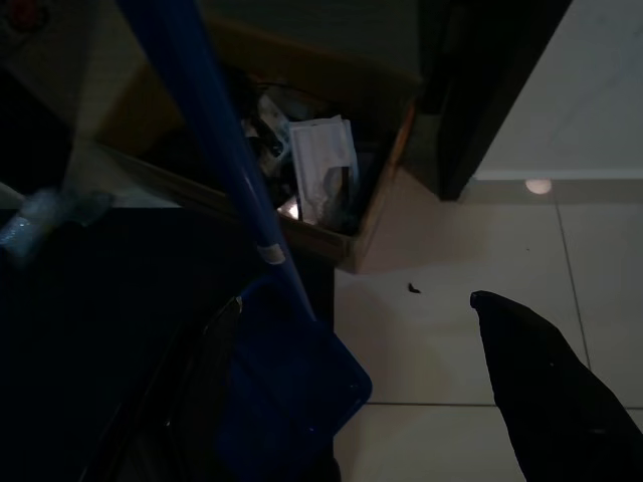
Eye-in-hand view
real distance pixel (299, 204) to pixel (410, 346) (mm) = 296
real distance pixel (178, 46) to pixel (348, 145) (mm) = 556
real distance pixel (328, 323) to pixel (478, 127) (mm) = 382
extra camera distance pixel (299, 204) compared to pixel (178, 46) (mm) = 535
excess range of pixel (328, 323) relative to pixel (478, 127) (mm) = 127
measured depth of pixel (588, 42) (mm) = 427
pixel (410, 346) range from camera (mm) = 661
